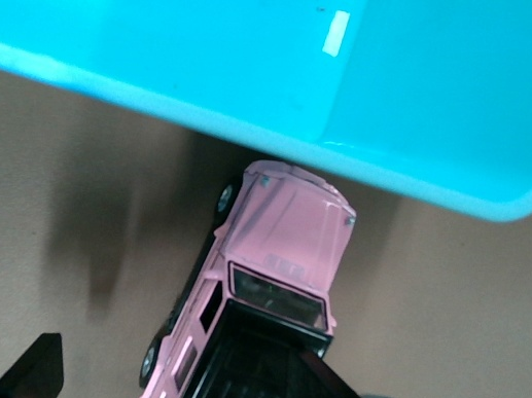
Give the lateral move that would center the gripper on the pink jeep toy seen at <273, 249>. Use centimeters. right 3.5 centimeters
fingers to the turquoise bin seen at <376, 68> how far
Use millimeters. 133 millimeters
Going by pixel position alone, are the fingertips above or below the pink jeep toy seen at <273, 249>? below
